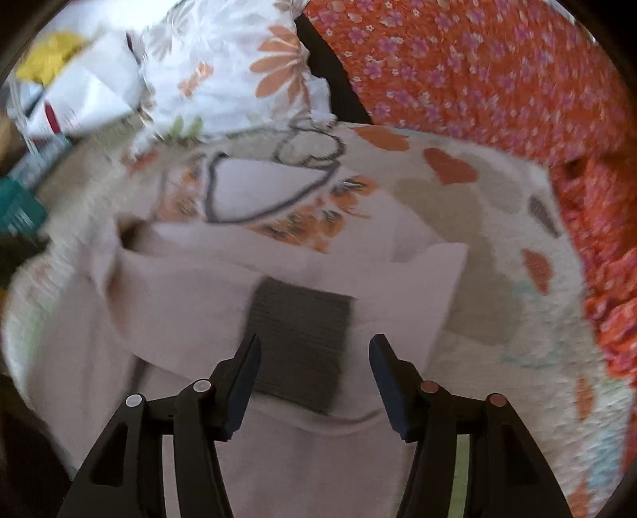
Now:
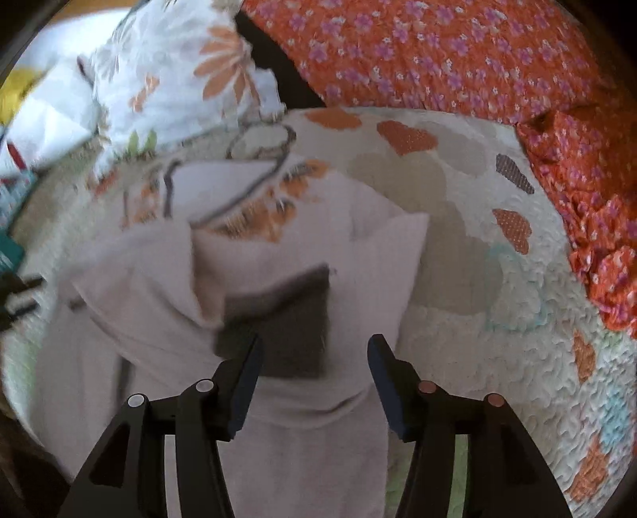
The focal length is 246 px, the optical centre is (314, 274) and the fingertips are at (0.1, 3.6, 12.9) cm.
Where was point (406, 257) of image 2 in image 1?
[443, 285]
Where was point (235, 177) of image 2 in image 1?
[282, 180]
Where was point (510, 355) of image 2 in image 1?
[520, 388]
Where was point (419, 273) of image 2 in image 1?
[453, 301]
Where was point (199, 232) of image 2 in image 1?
[242, 228]
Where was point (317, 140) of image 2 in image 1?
[366, 157]
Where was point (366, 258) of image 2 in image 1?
[405, 280]
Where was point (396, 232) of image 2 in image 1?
[435, 259]
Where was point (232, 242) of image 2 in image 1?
[278, 243]
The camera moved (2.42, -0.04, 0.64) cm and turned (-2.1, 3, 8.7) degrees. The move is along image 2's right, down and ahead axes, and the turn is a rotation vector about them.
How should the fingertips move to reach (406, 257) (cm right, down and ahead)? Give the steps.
Same point in image 1: (443, 285)
Lens distortion: too large to triangulate
Depth ≈ 17.9 cm
Right of the camera ≈ 7.0 cm
Down from the camera ≈ -1.3 cm
Offset = (right, down, depth) − fingertips = (7.0, -1.3, 17.9) − (0.1, 3.6, 12.9) = (6.9, -4.9, 5.0) cm
Between the fingers? no
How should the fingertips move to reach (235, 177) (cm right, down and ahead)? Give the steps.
Same point in image 1: (282, 180)
Lens distortion: too large to triangulate
Depth ≈ 25.6 cm
Right of the camera ≈ -9.1 cm
Down from the camera ≈ -11.1 cm
Offset = (right, down, depth) − fingertips = (-9.1, -11.1, 25.6) − (0.1, 3.6, 12.9) = (-9.2, -14.7, 12.7) cm
Between the fingers? no
